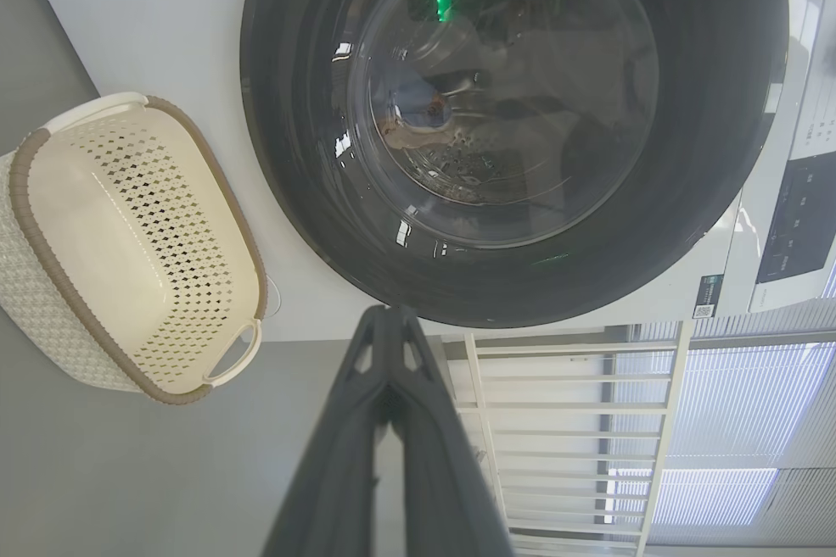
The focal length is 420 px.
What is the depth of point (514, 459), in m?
1.88
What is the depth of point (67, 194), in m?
0.44
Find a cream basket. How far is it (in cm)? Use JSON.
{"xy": [99, 229], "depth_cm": 47.7}
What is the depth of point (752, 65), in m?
0.31
